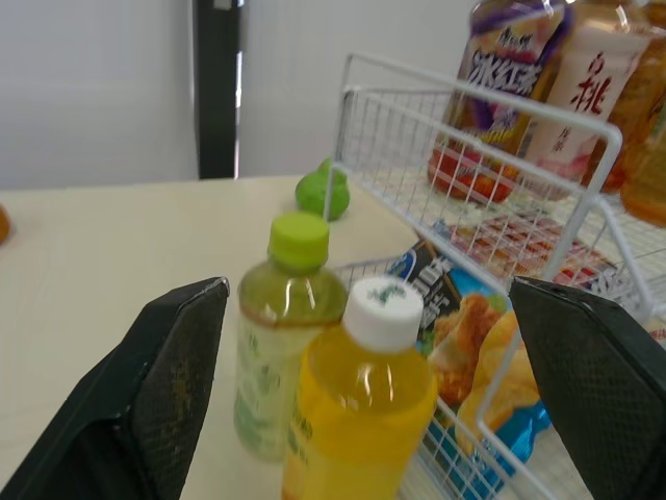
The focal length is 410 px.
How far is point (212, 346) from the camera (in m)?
0.09
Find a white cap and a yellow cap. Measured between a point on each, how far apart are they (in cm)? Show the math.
White cap: pixel (385, 306), depth ≈ 16.1 cm
Yellow cap: pixel (299, 233), depth ≈ 20.5 cm
Offset in the image plane ≈ 4.8 cm
Depth offset = 20.5 - 16.1 = 4.4 cm
Distance = √(offset in the image plane² + depth offset²) = √(4.8² + 4.4²) = 6.5 cm
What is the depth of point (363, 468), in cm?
16.6
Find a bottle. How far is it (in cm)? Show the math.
Pixel: (366, 396)
Edges: (300, 381), (434, 407)
Span in the image = √((434 - 300)² + (407 - 381)²) = 136 px
Actual span ≈ 5.7 cm
Distance from the camera = focal length · actual span / span in the image = 410 · 5.7 / 136 = 17.2 cm
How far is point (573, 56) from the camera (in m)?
0.24
